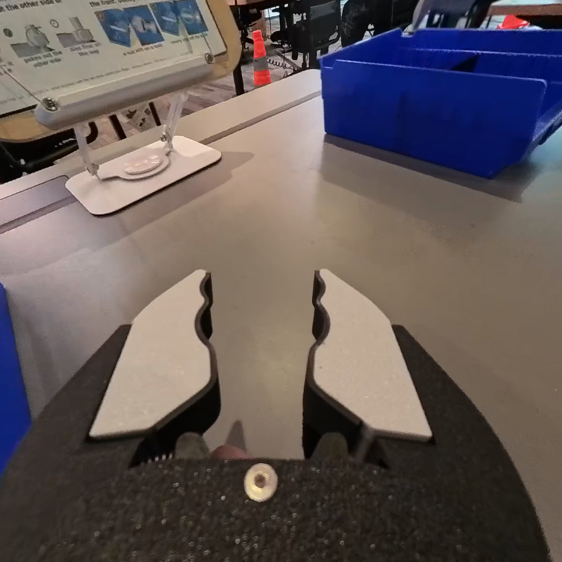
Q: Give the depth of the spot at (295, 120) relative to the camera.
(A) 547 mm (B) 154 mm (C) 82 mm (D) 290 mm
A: (A) 547 mm
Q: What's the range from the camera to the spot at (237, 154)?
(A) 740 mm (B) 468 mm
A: (B) 468 mm
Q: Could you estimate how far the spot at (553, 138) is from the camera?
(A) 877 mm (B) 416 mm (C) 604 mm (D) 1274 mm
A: (B) 416 mm
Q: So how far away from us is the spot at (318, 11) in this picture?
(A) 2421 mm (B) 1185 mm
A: (A) 2421 mm
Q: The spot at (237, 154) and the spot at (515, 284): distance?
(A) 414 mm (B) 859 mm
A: (A) 414 mm
